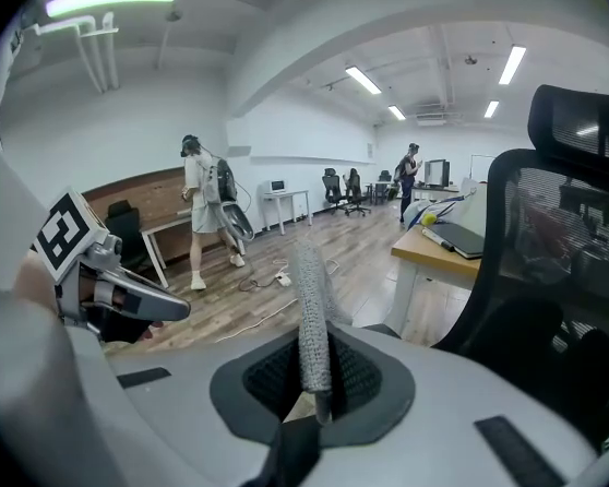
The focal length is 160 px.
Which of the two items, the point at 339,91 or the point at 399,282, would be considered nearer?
the point at 399,282

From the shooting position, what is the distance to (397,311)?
45.2cm

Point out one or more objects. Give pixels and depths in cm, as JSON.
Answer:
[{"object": "cloth", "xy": [312, 311], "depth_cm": 9.0}]

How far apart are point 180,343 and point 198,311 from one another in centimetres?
35.4

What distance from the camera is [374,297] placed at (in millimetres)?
1239

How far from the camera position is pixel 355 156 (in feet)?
15.248

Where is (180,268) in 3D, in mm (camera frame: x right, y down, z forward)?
(-1818, 355, 2127)

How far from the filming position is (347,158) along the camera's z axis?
4.437m

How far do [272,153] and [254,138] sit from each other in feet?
1.456

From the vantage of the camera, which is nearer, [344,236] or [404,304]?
[404,304]

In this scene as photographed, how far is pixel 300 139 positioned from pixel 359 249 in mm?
2764

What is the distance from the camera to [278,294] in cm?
145.8

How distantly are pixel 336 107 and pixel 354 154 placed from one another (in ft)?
4.894

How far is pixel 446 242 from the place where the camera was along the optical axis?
0.337 metres

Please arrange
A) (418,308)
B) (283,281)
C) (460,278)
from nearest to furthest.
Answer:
(460,278), (418,308), (283,281)

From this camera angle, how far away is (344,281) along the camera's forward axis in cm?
151.2

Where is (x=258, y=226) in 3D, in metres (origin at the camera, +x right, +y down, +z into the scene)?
(-0.895, -0.323, 3.127)

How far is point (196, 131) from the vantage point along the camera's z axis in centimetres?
198.3
